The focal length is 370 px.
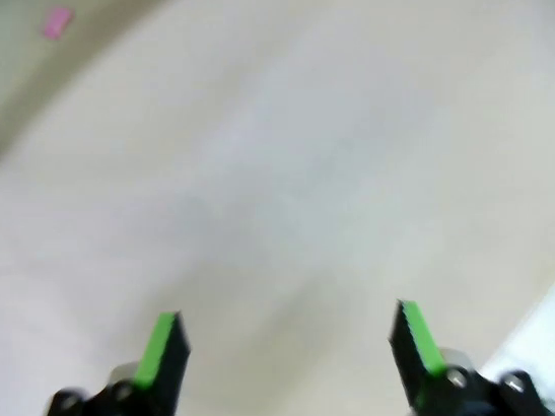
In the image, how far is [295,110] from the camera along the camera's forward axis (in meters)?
0.250

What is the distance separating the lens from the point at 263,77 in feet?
0.808

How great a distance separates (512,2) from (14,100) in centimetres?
45.5

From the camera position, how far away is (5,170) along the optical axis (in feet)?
0.726

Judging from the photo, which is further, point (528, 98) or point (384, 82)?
point (528, 98)

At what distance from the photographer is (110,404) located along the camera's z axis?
81 mm

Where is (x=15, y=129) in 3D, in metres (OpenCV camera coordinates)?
(-0.195, -0.061, 0.222)

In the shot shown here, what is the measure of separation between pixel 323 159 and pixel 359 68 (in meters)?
0.076

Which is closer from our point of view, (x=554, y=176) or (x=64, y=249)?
(x=64, y=249)

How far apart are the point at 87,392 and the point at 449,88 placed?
373 millimetres

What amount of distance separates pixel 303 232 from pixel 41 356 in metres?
0.224

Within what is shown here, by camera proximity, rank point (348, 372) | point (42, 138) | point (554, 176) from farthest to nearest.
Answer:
point (554, 176), point (348, 372), point (42, 138)

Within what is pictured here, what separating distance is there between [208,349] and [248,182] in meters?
0.121

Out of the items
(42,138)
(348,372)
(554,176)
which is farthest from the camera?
(554,176)

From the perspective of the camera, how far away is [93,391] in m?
0.232

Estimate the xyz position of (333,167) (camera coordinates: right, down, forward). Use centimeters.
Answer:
(3.9, -2.8, 25.5)

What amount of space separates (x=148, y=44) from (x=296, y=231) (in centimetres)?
17.1

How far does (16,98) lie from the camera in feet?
0.725

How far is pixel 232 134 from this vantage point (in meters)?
0.245

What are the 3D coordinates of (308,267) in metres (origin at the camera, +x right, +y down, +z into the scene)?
(0.022, 0.042, 0.255)

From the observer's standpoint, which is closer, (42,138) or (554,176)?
(42,138)

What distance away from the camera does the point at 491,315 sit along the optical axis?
28.1cm

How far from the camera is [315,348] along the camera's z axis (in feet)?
0.845
